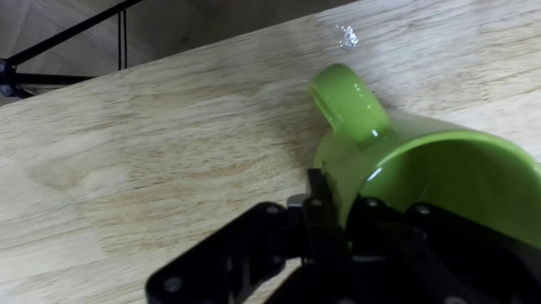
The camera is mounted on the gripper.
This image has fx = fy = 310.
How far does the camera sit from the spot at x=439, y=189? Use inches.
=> The spot at x=439, y=189 has a depth from the camera of 8.0 in.
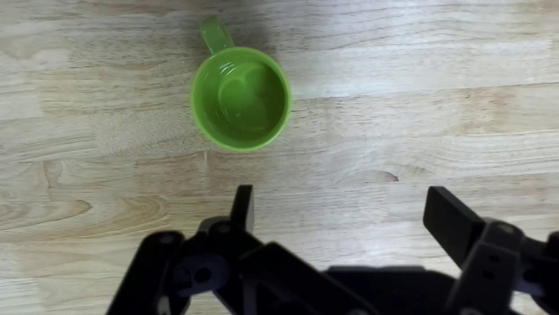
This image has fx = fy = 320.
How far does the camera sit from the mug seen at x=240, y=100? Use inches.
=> The mug seen at x=240, y=100 has a depth from the camera of 14.2 in.
